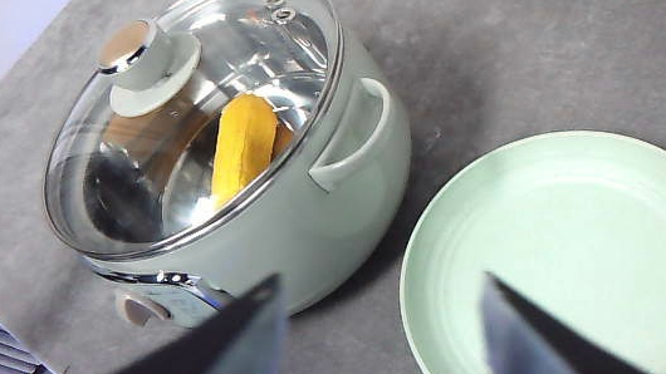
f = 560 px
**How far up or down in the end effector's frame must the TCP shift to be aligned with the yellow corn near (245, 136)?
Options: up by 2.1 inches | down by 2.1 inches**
down by 2.1 inches

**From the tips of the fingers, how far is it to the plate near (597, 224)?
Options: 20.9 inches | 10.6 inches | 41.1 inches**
10.6 inches

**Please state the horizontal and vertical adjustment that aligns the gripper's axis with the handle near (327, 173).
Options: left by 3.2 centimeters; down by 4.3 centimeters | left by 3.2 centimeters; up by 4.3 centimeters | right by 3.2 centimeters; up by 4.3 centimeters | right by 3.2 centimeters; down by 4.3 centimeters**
left by 3.2 centimeters; down by 4.3 centimeters

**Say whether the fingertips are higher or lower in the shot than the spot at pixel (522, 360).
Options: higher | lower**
higher

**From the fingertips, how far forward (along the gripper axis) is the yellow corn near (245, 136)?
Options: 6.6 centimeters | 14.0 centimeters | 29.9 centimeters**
29.9 centimeters

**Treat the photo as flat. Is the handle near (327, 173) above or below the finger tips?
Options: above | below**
above

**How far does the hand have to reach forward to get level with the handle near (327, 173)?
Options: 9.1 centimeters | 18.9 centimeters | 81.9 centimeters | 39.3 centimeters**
18.9 centimeters

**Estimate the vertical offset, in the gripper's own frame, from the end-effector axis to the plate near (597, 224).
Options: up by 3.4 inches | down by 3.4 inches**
down by 3.4 inches

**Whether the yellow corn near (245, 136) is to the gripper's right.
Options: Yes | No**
No

